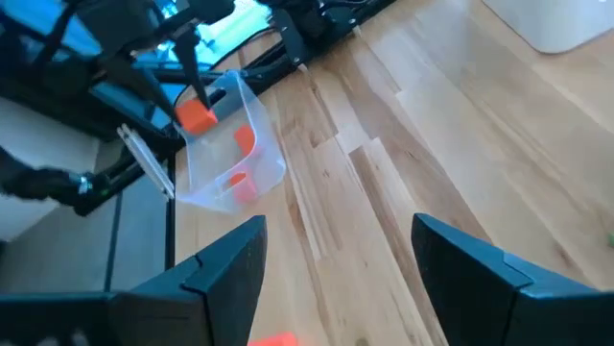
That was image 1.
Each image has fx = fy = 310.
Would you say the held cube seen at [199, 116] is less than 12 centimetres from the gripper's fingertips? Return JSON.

{"estimate": false}

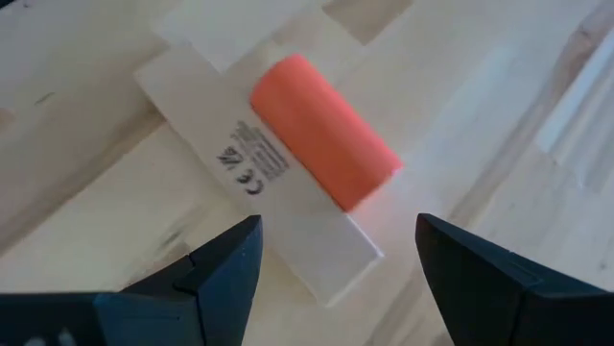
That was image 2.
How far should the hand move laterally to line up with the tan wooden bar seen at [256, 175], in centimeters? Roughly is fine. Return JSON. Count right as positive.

{"right_cm": -3}

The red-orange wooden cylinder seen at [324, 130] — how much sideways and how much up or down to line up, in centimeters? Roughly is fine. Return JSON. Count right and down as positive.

{"right_cm": -1, "down_cm": -3}

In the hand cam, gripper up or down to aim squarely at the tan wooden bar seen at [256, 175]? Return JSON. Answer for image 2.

{"estimate": "up"}

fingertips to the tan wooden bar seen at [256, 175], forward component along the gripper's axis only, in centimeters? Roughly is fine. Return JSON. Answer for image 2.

{"estimate_cm": 2}

